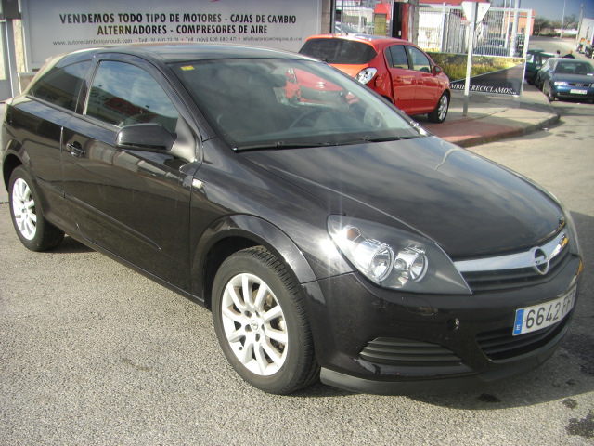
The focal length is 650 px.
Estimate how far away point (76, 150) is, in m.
3.739
